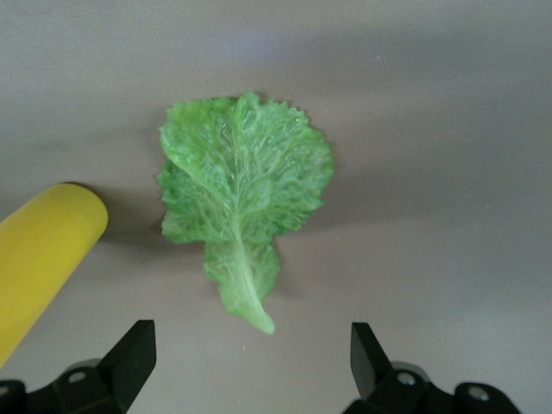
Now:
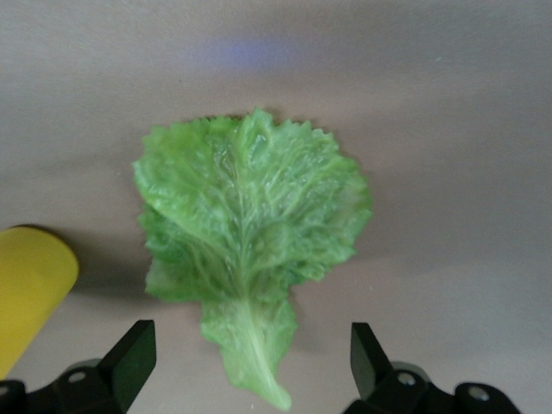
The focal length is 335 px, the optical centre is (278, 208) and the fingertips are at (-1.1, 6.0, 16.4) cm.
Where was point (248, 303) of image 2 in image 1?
[241, 242]
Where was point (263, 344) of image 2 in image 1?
[252, 278]
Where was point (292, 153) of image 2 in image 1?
[274, 125]
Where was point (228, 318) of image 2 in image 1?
[225, 257]
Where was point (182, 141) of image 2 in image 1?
[194, 114]
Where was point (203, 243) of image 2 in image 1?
[206, 195]
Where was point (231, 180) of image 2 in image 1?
[229, 146]
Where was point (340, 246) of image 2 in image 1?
[310, 196]
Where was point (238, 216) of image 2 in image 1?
[234, 173]
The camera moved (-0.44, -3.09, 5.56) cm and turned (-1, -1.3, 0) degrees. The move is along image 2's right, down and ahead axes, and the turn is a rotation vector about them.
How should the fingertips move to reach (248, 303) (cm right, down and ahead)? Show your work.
Match in image 1: (241, 242)
Lens distortion: small
With the camera's turn undone = (241, 242) rotated by (1, 1.3, 0) degrees = (249, 236)
Shift in y = 236 - 303 = -67 px
Pixels from centre = 236 - 208 = 28 px
Depth = (focal length × move down - pixels from centre × move ahead) / shift = (335 × (-3.09) - 28 × 5.56) / (-67) = (-1035.15 - 155.68) / (-67) = -1190.83 / (-67) = 17.8 cm
Right of the camera = (x - centre x) × depth / focal length = (248 - 278) × 17.8 / 335 = -1.6 cm
Down from the camera = (y - centre y) × depth / focal length = (303 - 208) × 17.8 / 335 = 5.0 cm
Offset = (right, down, depth) - fingertips = (-1.6, 5.0, 17.8) - (-1.1, 6.0, 16.4) = (-0.5, -1.0, 1.4) cm
Between the fingers? no
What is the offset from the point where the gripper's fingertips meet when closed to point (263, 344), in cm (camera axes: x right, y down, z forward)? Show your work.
Match in image 1: (252, 278)
Lens distortion: small
With the camera's turn undone = (252, 278) rotated by (1, 1.3, 0) degrees = (260, 272)
Shift in y = 272 - 344 = -72 px
Pixels from centre = 272 - 208 = 64 px
Depth = (focal length × move down - pixels from centre × move ahead) / shift = (335 × (-3.09) - 64 × 5.56) / (-72) = (-1035.15 - 355.84) / (-72) = -1390.99 / (-72) = 19.3 cm
Right of the camera = (x - centre x) × depth / focal length = (263 - 278) × 19.3 / 335 = -0.9 cm
Down from the camera = (y - centre y) × depth / focal length = (344 - 208) × 19.3 / 335 = 7.8 cm
Offset = (right, down, depth) - fingertips = (-0.9, 7.8, 19.3) - (-1.1, 6.0, 16.4) = (0.2, 1.8, 2.9) cm
Between the fingers? no
